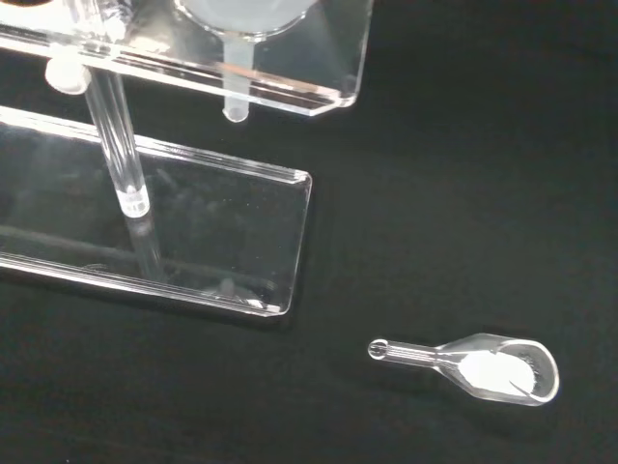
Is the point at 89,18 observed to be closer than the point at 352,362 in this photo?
Yes

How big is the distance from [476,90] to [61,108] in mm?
286

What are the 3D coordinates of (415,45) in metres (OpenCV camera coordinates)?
(0.078, -0.141, 0.445)

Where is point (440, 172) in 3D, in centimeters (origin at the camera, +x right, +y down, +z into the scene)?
(8.7, -4.1, 40.0)

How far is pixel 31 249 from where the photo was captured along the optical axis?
33.5 cm

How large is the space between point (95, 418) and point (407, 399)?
16.6 cm

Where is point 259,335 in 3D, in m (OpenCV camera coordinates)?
(-0.030, 0.058, 0.334)

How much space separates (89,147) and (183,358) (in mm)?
146

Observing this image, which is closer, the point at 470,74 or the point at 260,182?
the point at 260,182

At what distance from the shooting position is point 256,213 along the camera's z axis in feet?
1.199

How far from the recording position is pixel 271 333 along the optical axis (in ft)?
1.100

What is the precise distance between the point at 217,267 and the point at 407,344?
0.120m

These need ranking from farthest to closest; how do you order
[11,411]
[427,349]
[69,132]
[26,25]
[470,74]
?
[470,74] → [69,132] → [427,349] → [11,411] → [26,25]

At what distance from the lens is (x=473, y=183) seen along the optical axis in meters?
0.399

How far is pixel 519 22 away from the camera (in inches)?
18.55

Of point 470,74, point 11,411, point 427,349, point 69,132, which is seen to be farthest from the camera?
point 470,74

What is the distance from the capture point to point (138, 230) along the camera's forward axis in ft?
1.144

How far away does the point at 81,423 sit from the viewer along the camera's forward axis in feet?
0.990

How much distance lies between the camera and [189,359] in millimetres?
323

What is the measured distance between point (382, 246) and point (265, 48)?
0.205 m

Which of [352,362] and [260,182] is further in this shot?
[260,182]

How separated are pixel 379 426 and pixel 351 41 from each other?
21.5cm

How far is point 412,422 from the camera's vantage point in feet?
1.068
